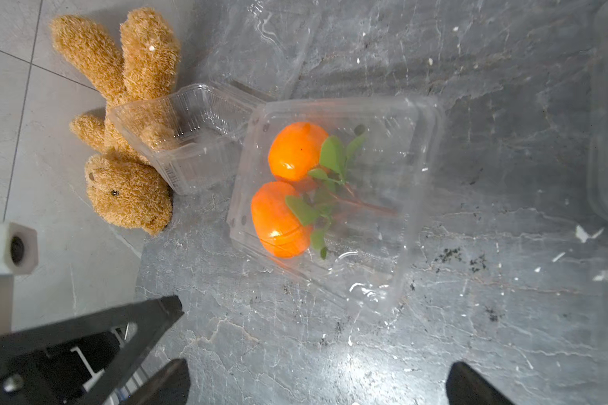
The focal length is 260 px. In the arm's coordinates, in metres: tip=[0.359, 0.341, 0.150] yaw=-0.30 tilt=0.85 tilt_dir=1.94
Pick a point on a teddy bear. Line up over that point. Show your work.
Teddy bear: pixel (135, 74)
Spot straight below the gripper: (423, 319)
Gap right in the image ≈ -0.346 m
Gap up in the image ≈ 0.286 m
Image right, in the arm's axes = (cos(yaw), sin(yaw)) = (cos(-0.30), sin(-0.30)) = (0.955, -0.296)
Image up, in the arm's axes = (-sin(yaw), cos(yaw)) = (0.296, 0.955)
Move = gap right · image right + gap up · image up = -0.346 · (0.955, -0.296) + 0.286 · (0.296, 0.955) = (-0.246, 0.376) m
New position = tip + move = (0.359, 0.341) + (-0.246, 0.376) = (0.113, 0.717) m
Distance to move = √((-0.246)² + 0.376²) = 0.449 m
Lined up to begin with (within 0.02 m)? 0.449 ≥ 0.02, so no
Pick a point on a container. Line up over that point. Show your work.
Container: pixel (372, 230)
Spot straight below the gripper: (423, 319)
Gap right in the image ≈ -0.039 m
Gap up in the image ≈ 0.068 m
Image right, in the arm's axes = (cos(yaw), sin(yaw)) = (cos(-0.30), sin(-0.30)) = (0.955, -0.296)
Image up, in the arm's axes = (-sin(yaw), cos(yaw)) = (0.296, 0.955)
Move = gap right · image right + gap up · image up = -0.039 · (0.955, -0.296) + 0.068 · (0.296, 0.955) = (-0.017, 0.076) m
New position = tip + move = (0.359, 0.341) + (-0.017, 0.076) = (0.342, 0.417) m
Distance to move = √((-0.017)² + 0.076²) = 0.078 m
Lined up to begin with (within 0.02 m)? 0.078 ≥ 0.02, so no
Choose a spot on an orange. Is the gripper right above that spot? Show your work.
Orange: pixel (284, 235)
Spot straight below the gripper: (423, 319)
Gap right in the image ≈ -0.082 m
Gap up in the image ≈ 0.058 m
Image right, in the arm's axes = (cos(yaw), sin(yaw)) = (cos(-0.30), sin(-0.30)) = (0.955, -0.296)
Image up, in the arm's axes = (-sin(yaw), cos(yaw)) = (0.296, 0.955)
Move = gap right · image right + gap up · image up = -0.082 · (0.955, -0.296) + 0.058 · (0.296, 0.955) = (-0.061, 0.080) m
New position = tip + move = (0.359, 0.341) + (-0.061, 0.080) = (0.298, 0.421) m
Distance to move = √((-0.061)² + 0.080²) = 0.101 m
Lined up (within 0.02 m)? 0.101 ≥ 0.02, so no
